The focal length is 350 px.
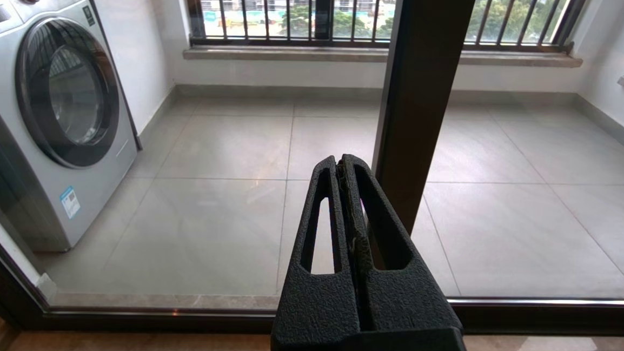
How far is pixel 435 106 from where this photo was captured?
1.859ft

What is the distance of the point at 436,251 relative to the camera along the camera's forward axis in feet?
4.14

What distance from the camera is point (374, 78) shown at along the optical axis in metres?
2.10

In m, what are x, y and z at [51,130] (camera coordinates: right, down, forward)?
(-0.786, -0.135, 1.045)

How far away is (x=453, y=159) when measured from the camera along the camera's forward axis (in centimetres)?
171.4

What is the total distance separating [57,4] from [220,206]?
33.51 inches

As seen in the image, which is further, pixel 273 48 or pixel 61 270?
pixel 273 48

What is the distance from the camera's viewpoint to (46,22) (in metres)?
1.03

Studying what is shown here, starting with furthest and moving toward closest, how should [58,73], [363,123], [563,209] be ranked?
[363,123]
[563,209]
[58,73]

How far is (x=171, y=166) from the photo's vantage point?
1624 mm

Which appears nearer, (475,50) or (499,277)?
(499,277)

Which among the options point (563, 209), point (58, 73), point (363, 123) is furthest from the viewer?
point (363, 123)

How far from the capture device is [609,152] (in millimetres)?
1755

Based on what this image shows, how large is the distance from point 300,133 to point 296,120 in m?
0.14

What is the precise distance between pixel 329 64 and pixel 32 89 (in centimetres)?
146.1

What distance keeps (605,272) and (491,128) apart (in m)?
0.94

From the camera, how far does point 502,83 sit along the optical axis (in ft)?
6.99

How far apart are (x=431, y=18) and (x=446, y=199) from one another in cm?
112.5

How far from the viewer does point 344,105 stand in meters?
2.11

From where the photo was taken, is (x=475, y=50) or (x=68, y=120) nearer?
(x=68, y=120)

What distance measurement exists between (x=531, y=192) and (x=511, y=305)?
0.75 m

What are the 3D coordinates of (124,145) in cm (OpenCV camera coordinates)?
(-81.1, -12.9, 149.8)

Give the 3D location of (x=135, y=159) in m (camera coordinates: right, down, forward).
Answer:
(-0.839, -0.079, 1.656)
